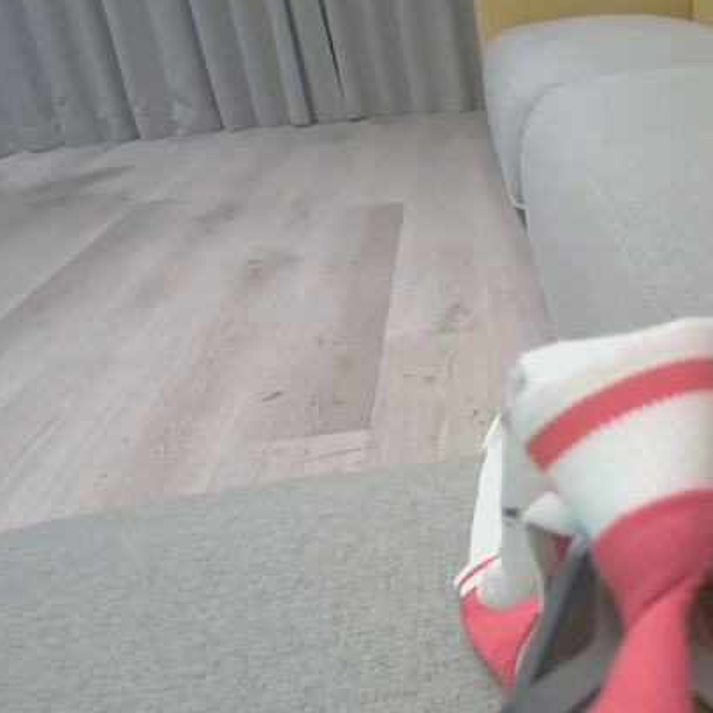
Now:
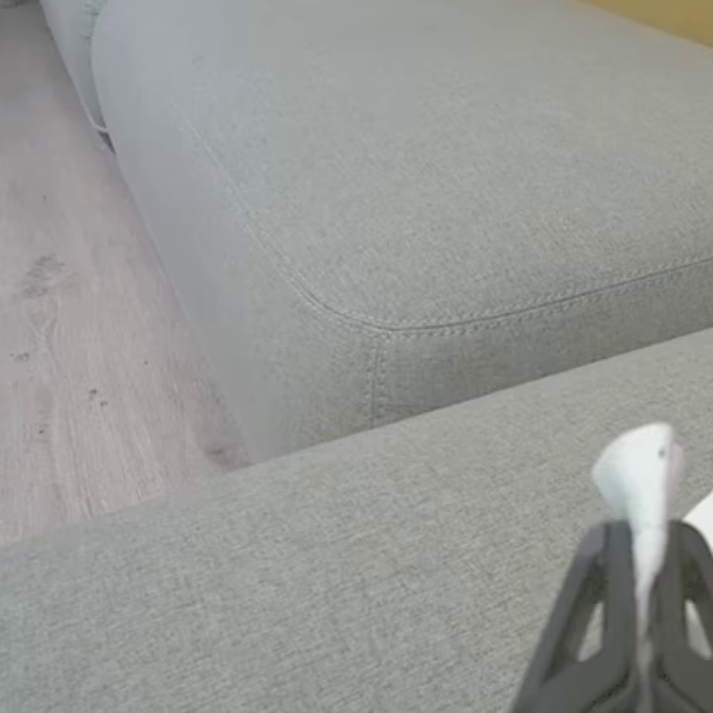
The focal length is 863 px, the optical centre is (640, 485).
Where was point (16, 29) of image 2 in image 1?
[464, 129]
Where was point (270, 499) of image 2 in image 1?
hidden
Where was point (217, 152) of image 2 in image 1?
[615, 207]
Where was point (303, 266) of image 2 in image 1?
[674, 295]
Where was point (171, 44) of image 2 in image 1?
[589, 127]
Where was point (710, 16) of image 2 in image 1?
out of view
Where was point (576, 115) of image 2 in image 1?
out of view
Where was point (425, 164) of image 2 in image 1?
out of view
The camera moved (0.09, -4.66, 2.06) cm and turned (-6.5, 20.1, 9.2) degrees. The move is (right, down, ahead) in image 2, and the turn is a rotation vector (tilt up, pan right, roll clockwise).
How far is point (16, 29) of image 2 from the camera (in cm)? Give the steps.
Match in image 1: (464, 129)
Lens distortion: too large to triangulate
Estimated depth ≈ 233.3 cm
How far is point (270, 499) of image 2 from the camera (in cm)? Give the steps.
Match in image 1: hidden, so can't triangulate
Estimated depth ≈ 29.5 cm
